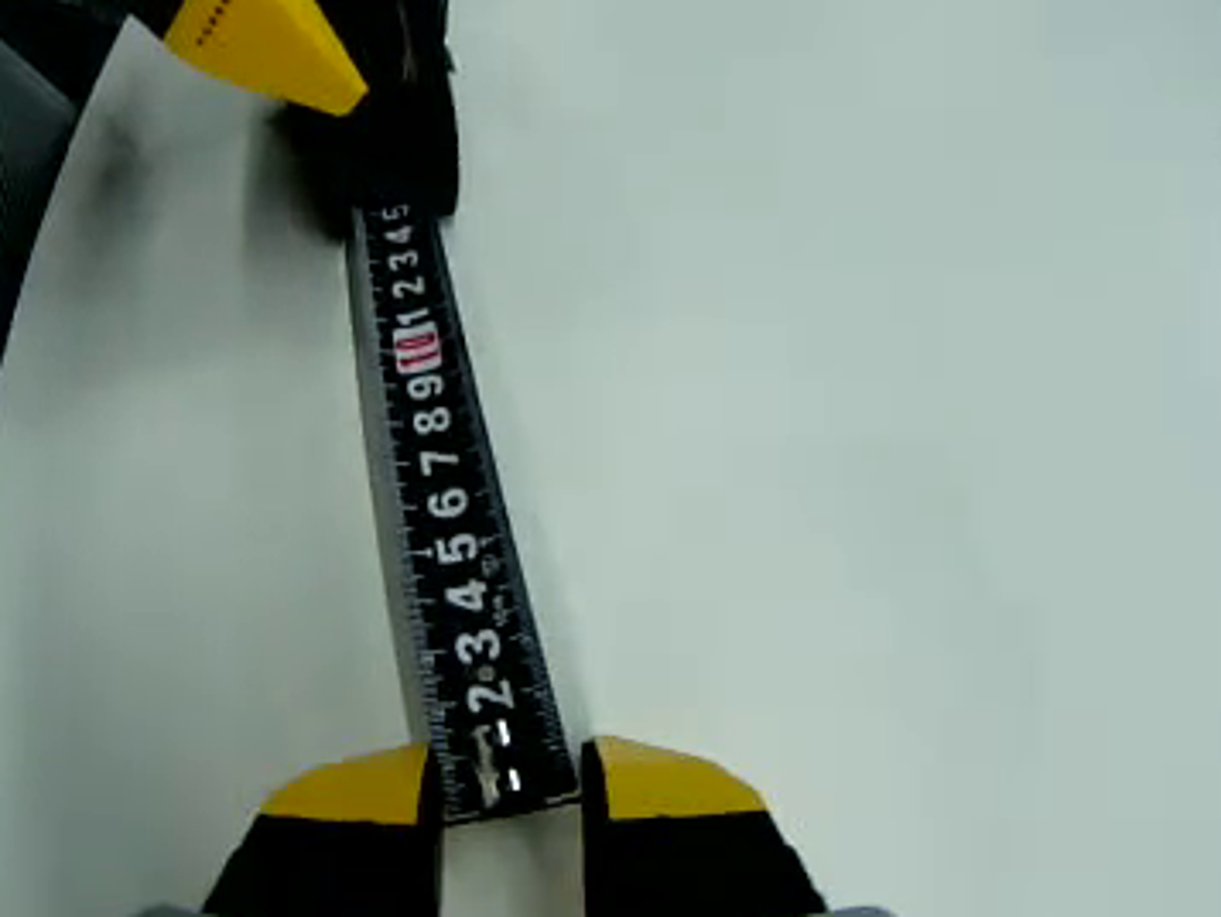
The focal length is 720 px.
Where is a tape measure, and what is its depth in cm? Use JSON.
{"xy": [473, 651], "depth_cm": 12.6}
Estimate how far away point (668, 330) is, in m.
0.18
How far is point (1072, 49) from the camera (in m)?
0.28
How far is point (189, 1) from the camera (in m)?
0.13
